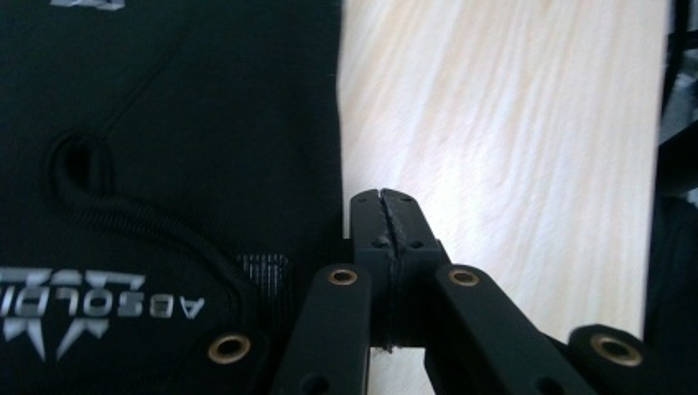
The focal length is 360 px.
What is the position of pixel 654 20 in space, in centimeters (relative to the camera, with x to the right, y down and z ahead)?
(16.3, -9.5, 19.0)

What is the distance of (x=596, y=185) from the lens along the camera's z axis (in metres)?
0.150

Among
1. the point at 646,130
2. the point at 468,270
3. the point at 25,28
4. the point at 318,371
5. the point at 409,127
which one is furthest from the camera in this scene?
the point at 646,130

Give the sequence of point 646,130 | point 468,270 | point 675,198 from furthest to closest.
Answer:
point 675,198, point 646,130, point 468,270

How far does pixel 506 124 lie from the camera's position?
14.9 cm

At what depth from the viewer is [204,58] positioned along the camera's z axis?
0.111m

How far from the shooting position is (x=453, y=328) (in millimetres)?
62

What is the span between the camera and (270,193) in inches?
3.99

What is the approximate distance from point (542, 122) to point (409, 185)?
0.071 metres

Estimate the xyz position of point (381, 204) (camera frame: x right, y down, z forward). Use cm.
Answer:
(0.9, 0.2, 9.9)

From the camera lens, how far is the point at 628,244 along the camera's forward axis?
0.145m

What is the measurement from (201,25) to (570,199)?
0.500ft

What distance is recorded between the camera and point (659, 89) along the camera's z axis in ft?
0.576

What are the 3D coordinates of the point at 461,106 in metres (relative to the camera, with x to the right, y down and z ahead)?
(0.046, -0.038, 0.147)

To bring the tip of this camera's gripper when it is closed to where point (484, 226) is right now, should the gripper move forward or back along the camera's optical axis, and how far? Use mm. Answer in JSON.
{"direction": "forward", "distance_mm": 20}

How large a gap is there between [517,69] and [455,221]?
80mm

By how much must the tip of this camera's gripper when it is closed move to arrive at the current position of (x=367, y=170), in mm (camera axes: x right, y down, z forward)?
(-3, -17, 14)

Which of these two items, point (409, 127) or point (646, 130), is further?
point (646, 130)

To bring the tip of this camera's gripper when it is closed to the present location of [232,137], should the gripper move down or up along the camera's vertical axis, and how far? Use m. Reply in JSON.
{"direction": "up", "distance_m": 0.025}

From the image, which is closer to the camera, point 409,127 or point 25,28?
point 25,28

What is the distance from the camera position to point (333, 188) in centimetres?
10.8

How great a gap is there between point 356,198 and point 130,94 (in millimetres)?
69

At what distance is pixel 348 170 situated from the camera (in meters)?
0.113

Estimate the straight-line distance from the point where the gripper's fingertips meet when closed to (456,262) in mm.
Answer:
35

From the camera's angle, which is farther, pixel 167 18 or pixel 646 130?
pixel 646 130

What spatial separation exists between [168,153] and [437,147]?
9.3 centimetres
